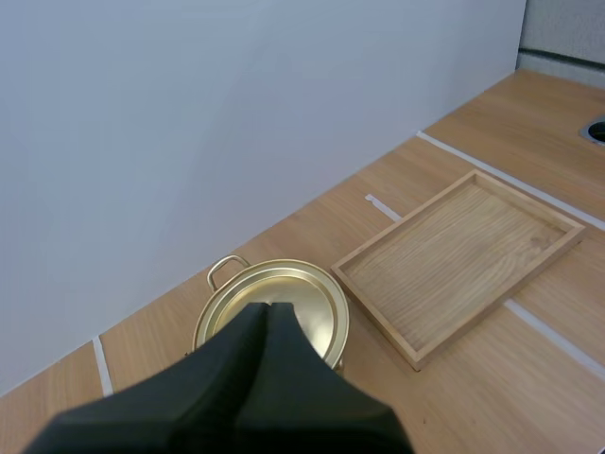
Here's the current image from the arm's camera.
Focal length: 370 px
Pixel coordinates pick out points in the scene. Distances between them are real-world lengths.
Query: What is the distance between point <200, 190> and point <409, 427>, measured point to point? Roughly is fine. Spell it out.
Result: Three hundred sixty-three millimetres.
Query: Kindly provide the distance between point <360, 80> and point <394, 20>. Roughly is fine. Spell it out.
Result: Eighty-nine millimetres.
Query: depth from camera for point <360, 80>
Roughly is fine. Spell it out.
Result: Five hundred twenty-six millimetres.
Query: Point <409, 322> farther than point <409, 427> by? Roughly is fine. Spell it out.
Result: Sixty-two millimetres.
Query: does the camera sit more than 900 millimetres from point <200, 190>
Result: No.
Query: How far from the camera would you say point <204, 332> is? Roughly is fine. Spell it out.
Result: Three hundred ninety-eight millimetres.
Query: Could you check if point <394, 20> is closer to the camera than 200 millimetres?
Result: No.
Query: Distance of point <105, 217> from the lens? Roughly is fine. Spell it out.
Result: Four hundred thirty-six millimetres.
